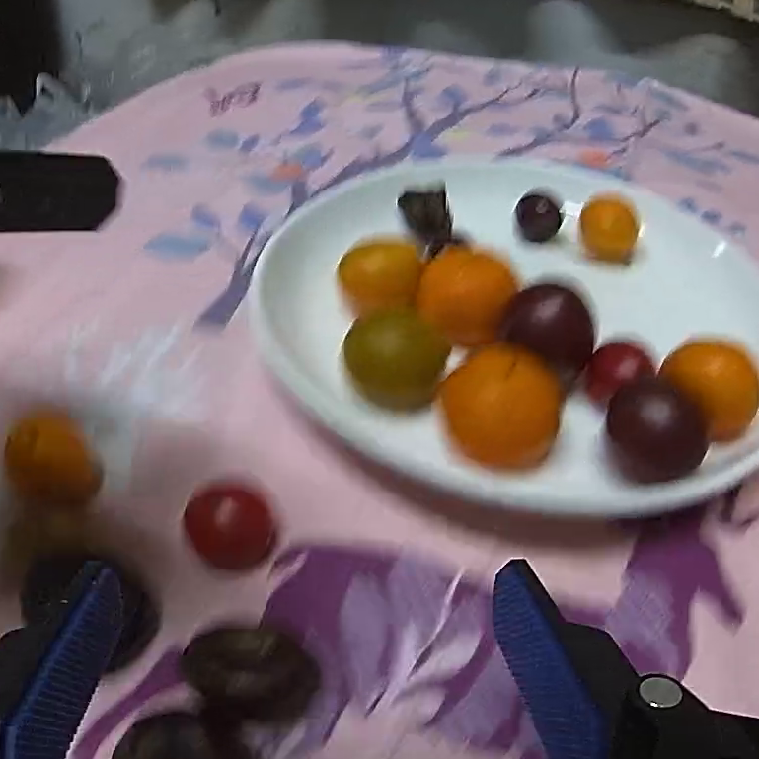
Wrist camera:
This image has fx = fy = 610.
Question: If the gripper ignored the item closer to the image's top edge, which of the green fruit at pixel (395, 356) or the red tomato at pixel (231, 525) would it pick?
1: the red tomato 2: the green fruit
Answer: 1

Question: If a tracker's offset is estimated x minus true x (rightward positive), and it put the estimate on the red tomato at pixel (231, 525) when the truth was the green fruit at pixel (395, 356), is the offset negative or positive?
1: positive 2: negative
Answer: 2

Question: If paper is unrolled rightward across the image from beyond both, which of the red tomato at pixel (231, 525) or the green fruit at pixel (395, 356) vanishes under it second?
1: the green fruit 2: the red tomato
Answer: 1

